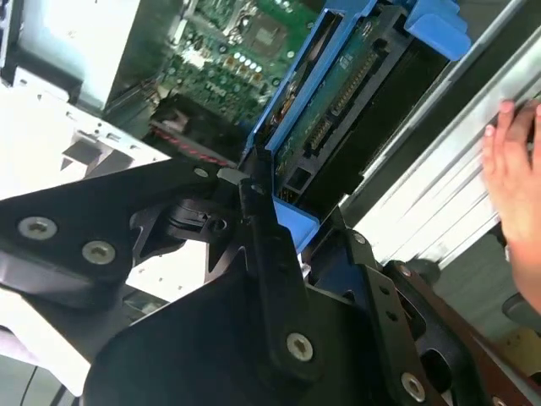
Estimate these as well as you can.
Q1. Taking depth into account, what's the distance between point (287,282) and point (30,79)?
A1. 31.0 centimetres

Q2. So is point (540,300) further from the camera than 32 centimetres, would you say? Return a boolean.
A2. True

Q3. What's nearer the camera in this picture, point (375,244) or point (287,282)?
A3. Point (287,282)

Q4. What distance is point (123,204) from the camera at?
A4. 8.1 centimetres

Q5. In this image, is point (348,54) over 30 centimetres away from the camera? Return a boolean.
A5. False

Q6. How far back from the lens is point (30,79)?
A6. 27.7 centimetres

